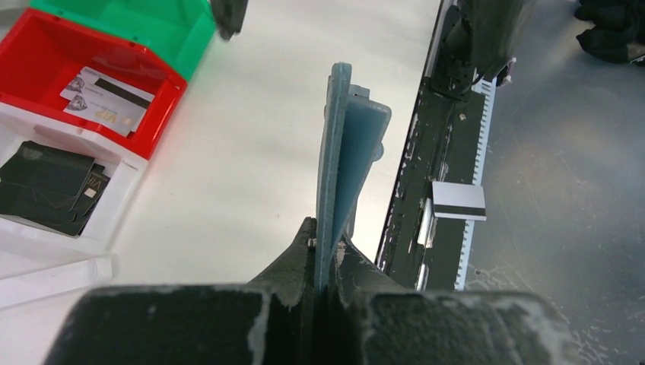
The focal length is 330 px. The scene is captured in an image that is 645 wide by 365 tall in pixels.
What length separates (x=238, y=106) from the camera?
1.556 ft

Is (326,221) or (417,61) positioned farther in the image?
(417,61)

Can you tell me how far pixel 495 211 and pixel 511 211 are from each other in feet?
0.094

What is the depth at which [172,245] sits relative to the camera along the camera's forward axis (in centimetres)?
40.3

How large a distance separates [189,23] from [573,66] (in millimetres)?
697

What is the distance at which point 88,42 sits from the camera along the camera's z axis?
0.399m

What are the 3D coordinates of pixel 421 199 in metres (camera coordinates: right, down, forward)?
(0.138, 0.024, 0.482)

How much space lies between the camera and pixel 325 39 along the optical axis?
0.538 meters

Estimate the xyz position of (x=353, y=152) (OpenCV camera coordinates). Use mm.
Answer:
(6, -8, 83)

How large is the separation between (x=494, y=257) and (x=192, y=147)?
45.3cm

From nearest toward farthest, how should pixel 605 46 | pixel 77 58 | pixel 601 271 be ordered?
pixel 77 58 < pixel 601 271 < pixel 605 46

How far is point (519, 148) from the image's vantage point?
1.780 ft

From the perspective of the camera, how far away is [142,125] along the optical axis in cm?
39.5

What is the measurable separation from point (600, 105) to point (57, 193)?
0.874 metres

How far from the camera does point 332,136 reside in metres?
0.080

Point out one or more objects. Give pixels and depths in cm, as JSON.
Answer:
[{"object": "striped white card", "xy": [459, 201], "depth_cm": 48.7}, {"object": "green bin", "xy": [152, 22], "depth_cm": 49.2}, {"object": "white tray", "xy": [115, 205], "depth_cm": 37.4}, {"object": "red bin", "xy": [46, 46], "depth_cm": 40.6}, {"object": "card holder", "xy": [338, 144], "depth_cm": 8.1}]

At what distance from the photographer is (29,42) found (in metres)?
0.387

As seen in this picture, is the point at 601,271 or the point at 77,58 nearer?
the point at 77,58
